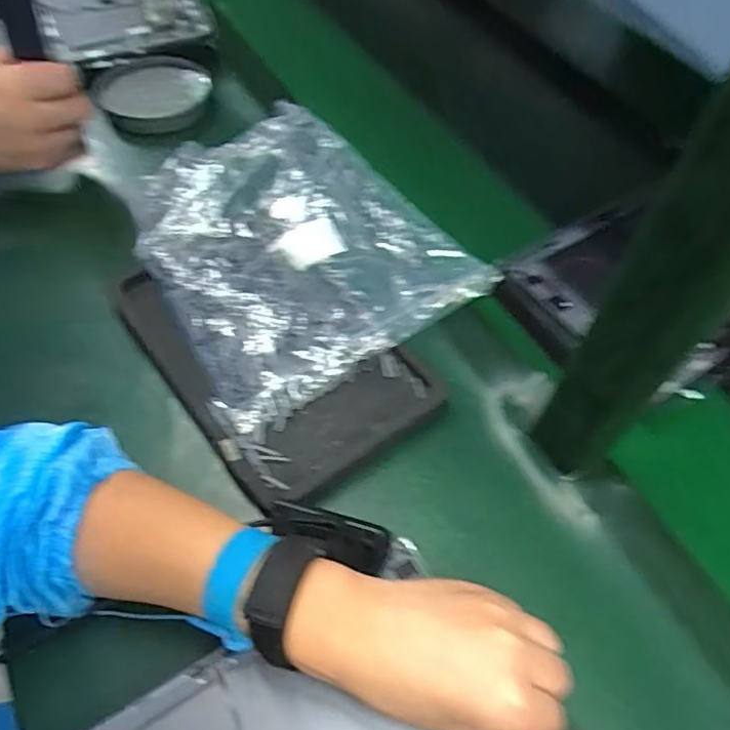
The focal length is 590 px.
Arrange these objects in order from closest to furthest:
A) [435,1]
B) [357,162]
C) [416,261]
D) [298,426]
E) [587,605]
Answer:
[587,605] → [298,426] → [416,261] → [357,162] → [435,1]

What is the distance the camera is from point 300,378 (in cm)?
41.8

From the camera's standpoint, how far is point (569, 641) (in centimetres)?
34.3

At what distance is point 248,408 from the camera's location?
1.342ft

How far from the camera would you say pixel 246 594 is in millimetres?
270

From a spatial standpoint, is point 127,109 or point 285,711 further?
point 127,109

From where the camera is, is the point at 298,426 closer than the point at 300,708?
No

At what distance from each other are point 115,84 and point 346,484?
50.1 cm

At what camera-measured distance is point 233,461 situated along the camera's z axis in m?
0.38

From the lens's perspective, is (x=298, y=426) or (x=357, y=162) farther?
(x=357, y=162)

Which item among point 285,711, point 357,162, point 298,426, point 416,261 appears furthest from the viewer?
point 357,162

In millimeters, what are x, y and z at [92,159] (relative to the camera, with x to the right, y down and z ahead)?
(-266, -199, 591)

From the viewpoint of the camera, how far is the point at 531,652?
0.26 meters

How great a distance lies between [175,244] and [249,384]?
0.480 ft

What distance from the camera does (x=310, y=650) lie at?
0.843 ft

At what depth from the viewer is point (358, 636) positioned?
0.847 feet

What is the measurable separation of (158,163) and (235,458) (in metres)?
0.30

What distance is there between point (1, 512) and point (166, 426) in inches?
6.02

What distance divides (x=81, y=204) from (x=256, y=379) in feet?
0.89

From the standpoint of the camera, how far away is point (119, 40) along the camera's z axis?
0.66m

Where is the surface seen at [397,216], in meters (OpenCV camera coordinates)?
(0.028, -0.126, 0.512)

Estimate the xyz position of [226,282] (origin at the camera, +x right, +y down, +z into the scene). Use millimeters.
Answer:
(-107, -63, 458)

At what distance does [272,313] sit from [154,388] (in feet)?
0.35
